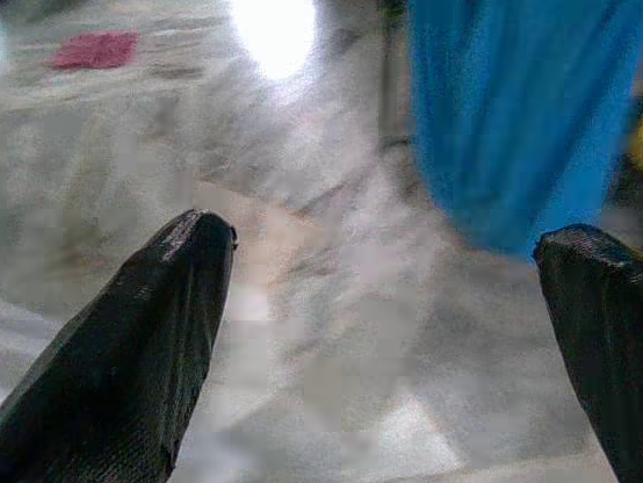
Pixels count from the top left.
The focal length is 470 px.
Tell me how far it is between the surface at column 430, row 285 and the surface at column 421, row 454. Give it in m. About 0.308 m.
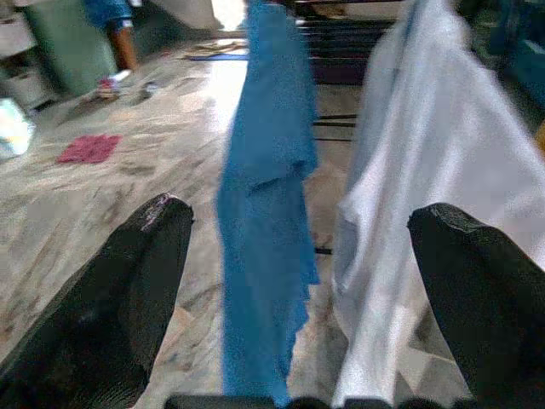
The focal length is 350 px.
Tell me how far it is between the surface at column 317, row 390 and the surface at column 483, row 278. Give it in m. About 0.818 m.
